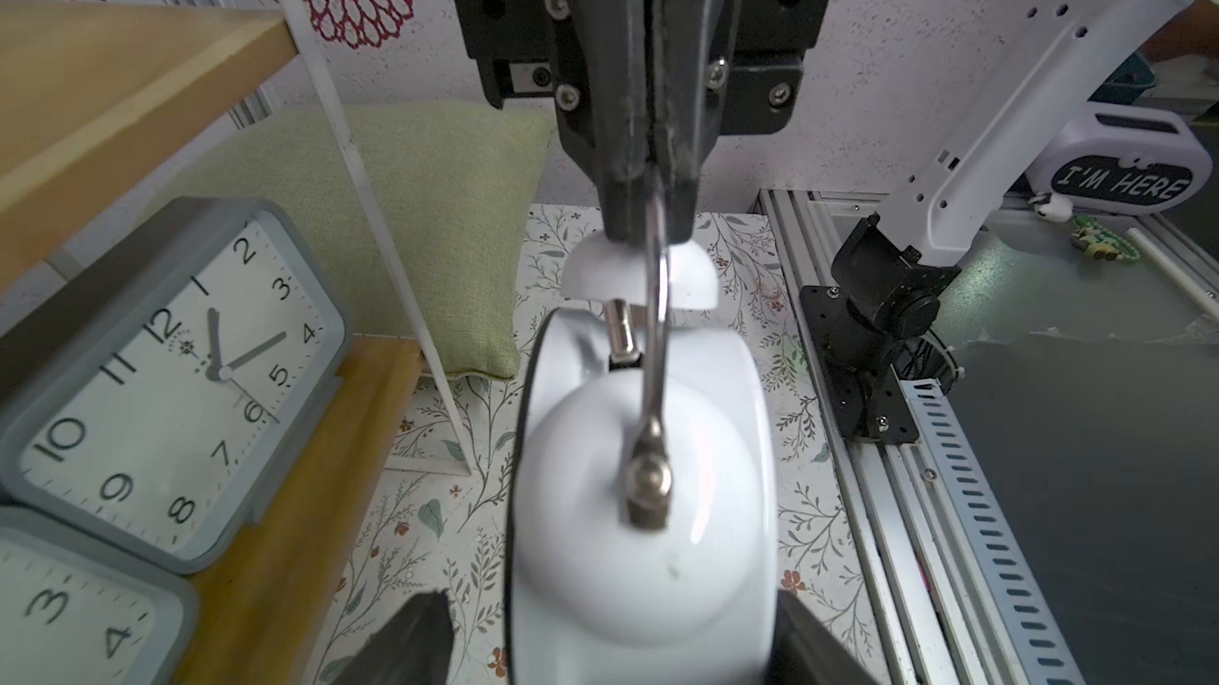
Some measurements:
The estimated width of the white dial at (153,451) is 3.0in.
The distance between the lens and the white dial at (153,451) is 7.1in.
